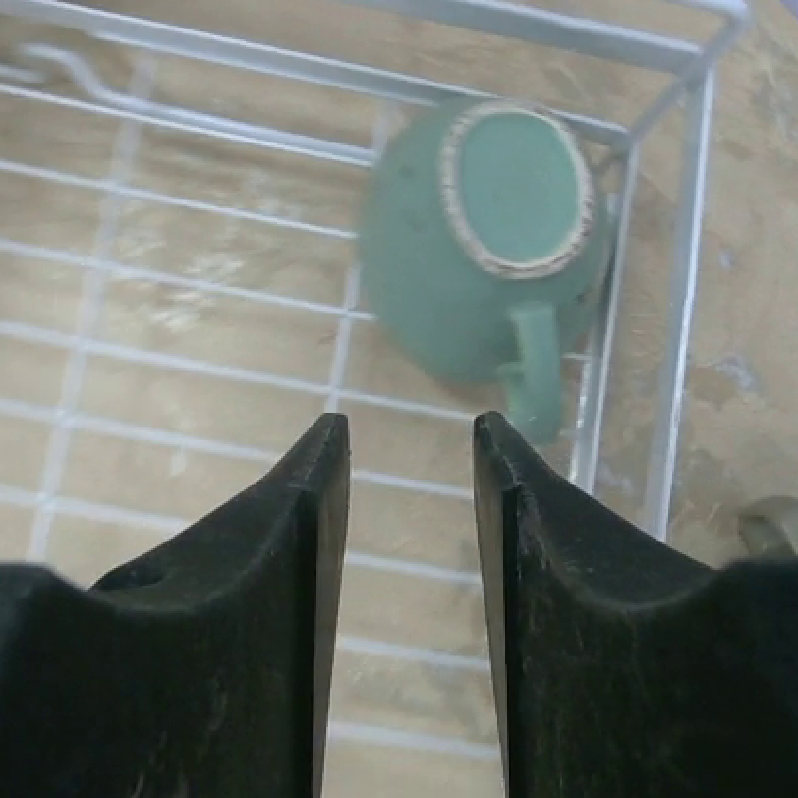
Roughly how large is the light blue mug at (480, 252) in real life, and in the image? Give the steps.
Actual span: about 8.9 cm
Endpoints: (443, 378), (525, 105)
Span in pixels = sqrt((525 - 443)^2 + (378 - 105)^2) = 285 px
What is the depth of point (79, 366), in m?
0.293
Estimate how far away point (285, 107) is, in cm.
31.2
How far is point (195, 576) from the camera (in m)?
0.074
